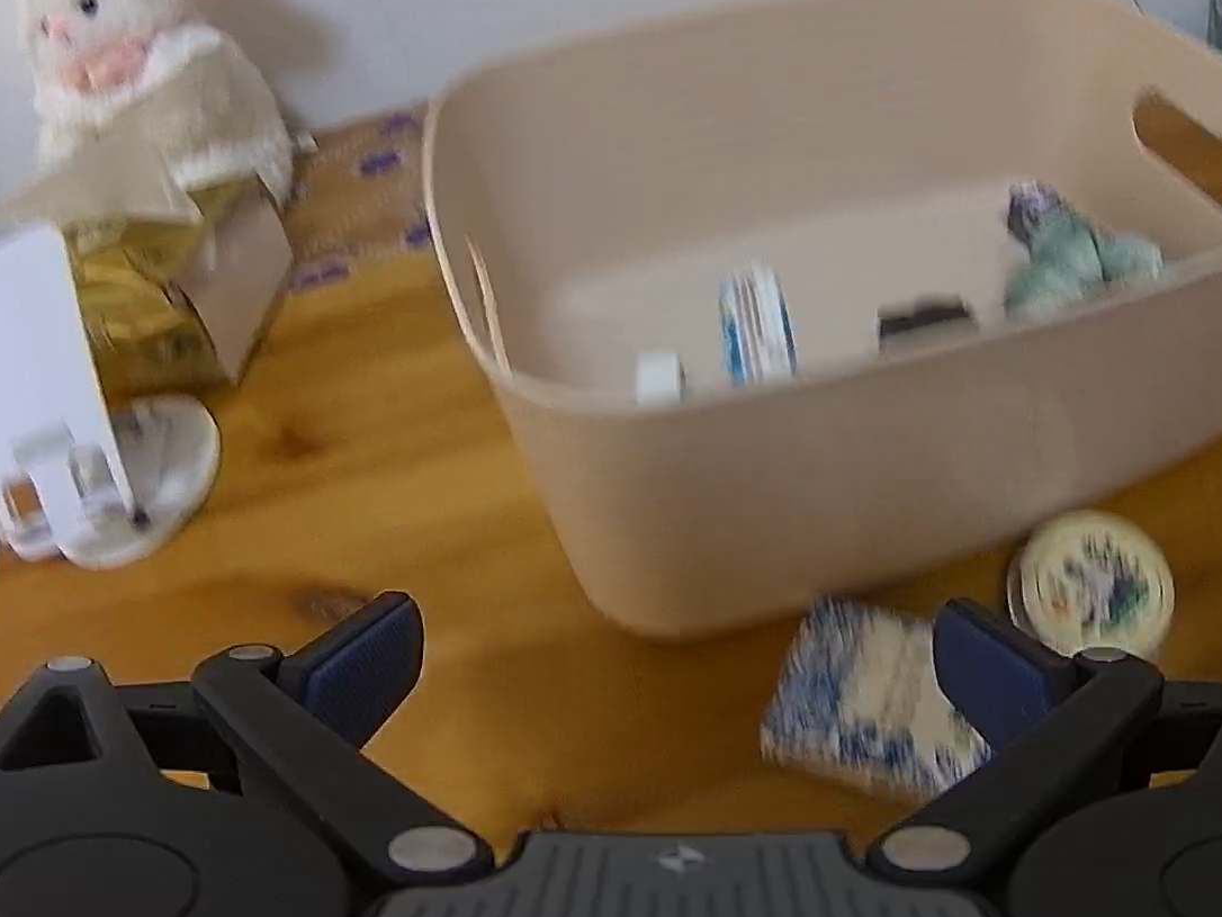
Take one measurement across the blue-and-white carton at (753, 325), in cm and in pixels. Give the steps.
True size ≈ 2.5 cm
Opposite edges: (721, 330), (790, 320)
Apparent size = √((790 − 721)² + (330 − 320)²) = 70 px
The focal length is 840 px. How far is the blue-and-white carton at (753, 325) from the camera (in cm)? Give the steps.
Depth = focal length × true size ÷ apparent size = 840 × 2.5 ÷ 70 = 30.0 cm
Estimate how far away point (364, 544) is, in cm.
29.1
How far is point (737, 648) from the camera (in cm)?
25.2
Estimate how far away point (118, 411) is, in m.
0.32
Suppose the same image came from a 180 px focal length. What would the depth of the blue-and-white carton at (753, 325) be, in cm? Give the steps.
Depth = focal length × true size ÷ apparent size = 180 × 2.5 ÷ 70 = 6.4 cm
